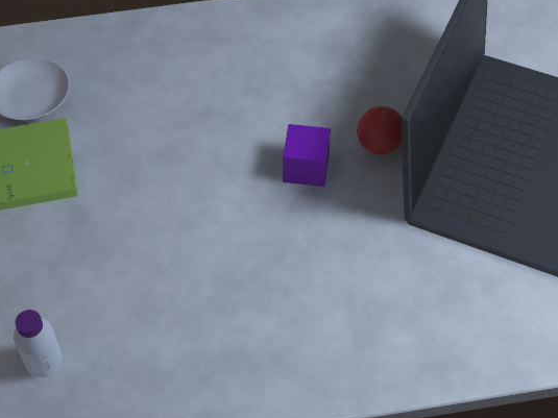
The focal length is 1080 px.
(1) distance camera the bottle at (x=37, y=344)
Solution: 1.26 m
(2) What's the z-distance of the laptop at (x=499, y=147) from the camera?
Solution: 1.50 m
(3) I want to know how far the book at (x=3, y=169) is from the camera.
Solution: 1.48 m
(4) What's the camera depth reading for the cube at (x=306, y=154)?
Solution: 1.44 m
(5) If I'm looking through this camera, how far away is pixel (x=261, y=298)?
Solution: 1.38 m
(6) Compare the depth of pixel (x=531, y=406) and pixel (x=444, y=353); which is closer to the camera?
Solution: Pixel (x=444, y=353)
